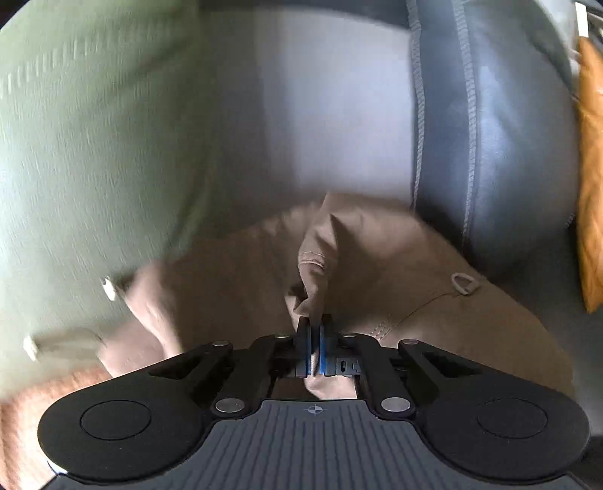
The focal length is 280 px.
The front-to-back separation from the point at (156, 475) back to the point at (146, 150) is 128 mm.
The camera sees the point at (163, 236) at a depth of 193 mm.
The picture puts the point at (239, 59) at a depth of 242 mm.
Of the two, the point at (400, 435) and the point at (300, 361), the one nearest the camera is the point at (400, 435).
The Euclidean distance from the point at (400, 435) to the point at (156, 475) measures 49 mm.
